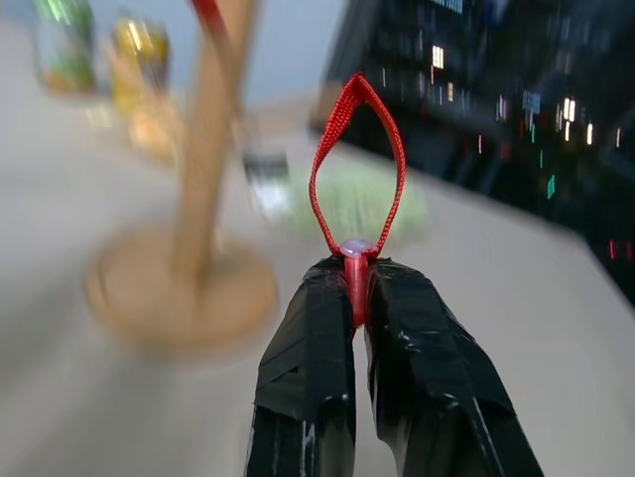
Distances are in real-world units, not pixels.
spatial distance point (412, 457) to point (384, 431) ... 0.9 cm.
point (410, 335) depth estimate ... 6.5 cm.
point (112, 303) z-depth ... 25.2 cm.
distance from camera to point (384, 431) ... 7.1 cm.
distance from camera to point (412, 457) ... 6.3 cm.
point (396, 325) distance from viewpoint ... 6.8 cm.
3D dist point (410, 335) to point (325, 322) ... 1.4 cm.
